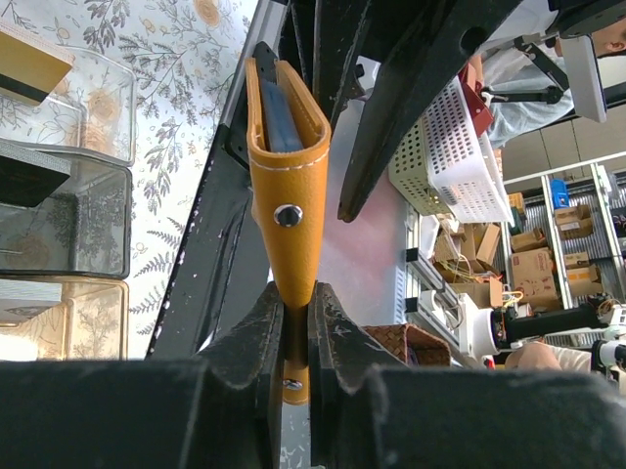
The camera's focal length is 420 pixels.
**distance camera the spot at (381,133)
Measure in m.**
0.15

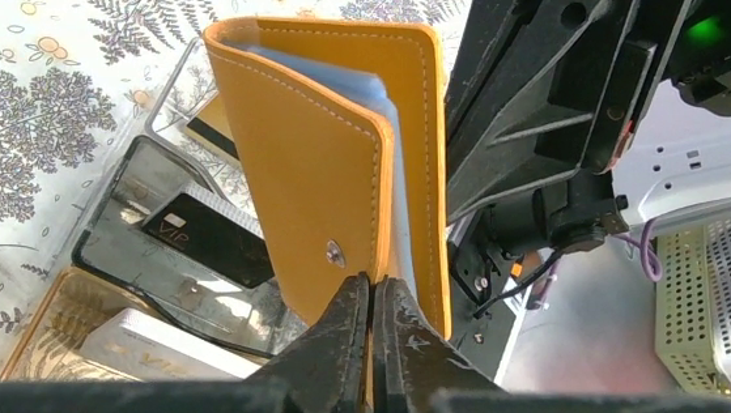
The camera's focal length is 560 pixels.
**distance camera the spot at (134,85)
Measure in m.**
0.38

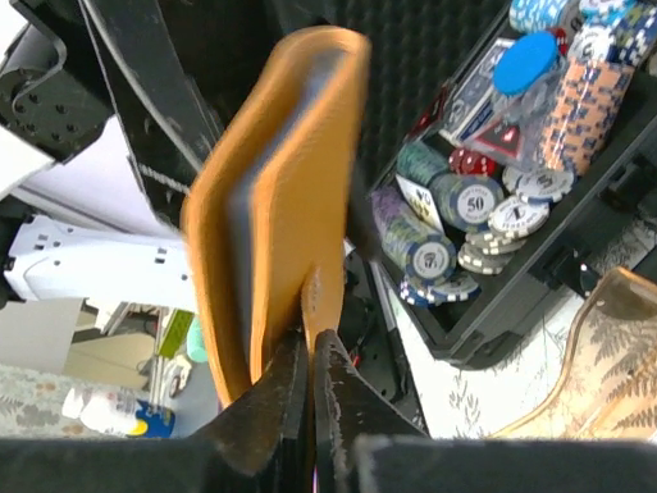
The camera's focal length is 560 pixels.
**distance camera the spot at (39,386)
Measure in m.**
2.22

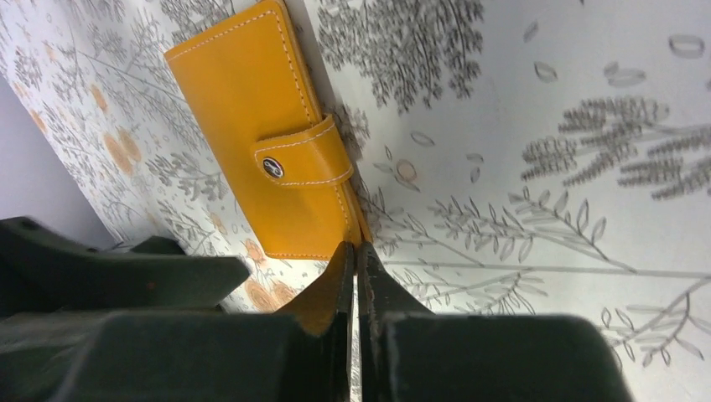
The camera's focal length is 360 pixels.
**distance camera the spot at (599,31)
Measure in m.**
0.08

